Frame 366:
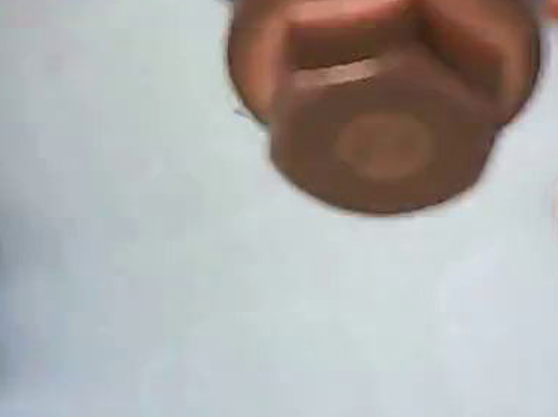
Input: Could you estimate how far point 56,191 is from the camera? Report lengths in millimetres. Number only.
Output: 285
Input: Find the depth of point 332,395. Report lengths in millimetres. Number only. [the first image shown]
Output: 310
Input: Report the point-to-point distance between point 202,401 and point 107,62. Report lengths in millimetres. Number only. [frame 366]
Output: 154
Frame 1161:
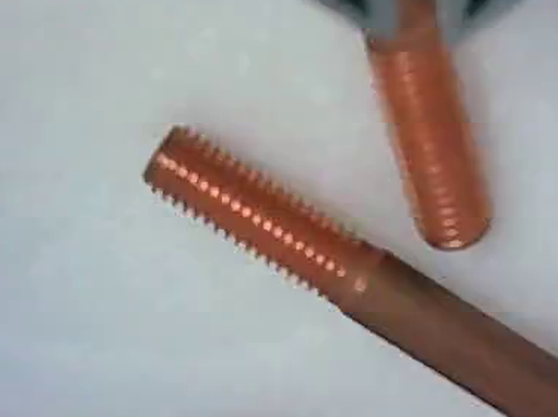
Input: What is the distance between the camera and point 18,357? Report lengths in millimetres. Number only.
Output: 151
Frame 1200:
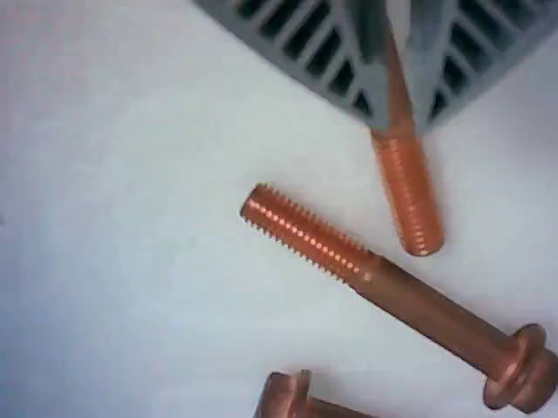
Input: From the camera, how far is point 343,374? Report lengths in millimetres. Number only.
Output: 160
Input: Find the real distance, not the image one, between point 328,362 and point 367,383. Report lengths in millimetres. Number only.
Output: 18
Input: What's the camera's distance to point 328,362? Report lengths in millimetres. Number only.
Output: 161
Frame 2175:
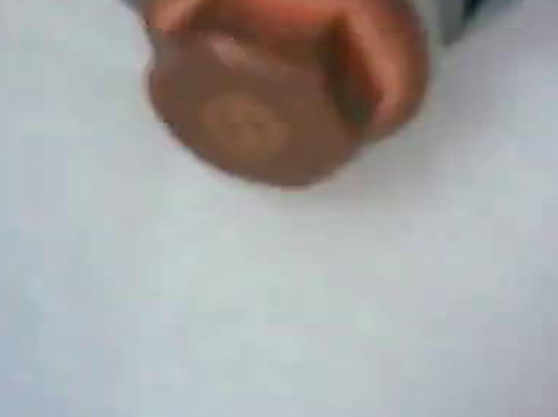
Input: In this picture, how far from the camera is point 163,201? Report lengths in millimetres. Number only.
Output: 119
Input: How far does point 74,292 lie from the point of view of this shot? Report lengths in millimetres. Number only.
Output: 126
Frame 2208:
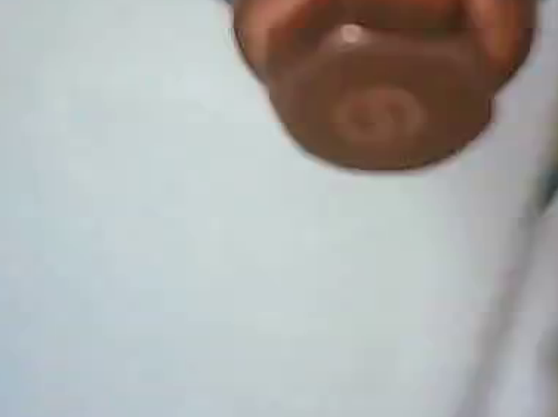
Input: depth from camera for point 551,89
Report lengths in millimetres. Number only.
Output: 166
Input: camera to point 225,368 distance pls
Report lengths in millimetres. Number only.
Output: 204
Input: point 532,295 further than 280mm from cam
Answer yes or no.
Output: no
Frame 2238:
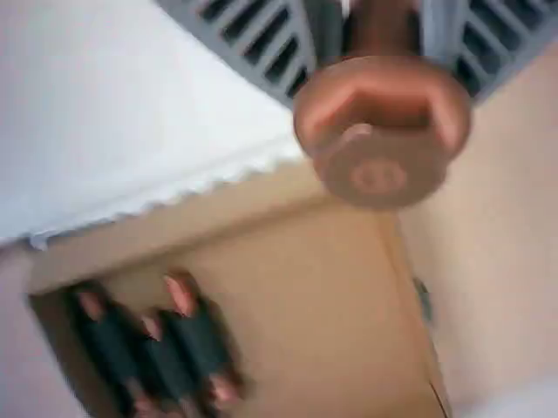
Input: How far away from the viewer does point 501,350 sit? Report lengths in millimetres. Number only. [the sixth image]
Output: 321
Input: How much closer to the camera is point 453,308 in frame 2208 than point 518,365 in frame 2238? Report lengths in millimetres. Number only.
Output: 124
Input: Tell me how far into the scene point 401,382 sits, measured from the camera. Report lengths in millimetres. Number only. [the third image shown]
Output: 162
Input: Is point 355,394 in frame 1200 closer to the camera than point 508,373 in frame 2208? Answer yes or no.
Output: yes
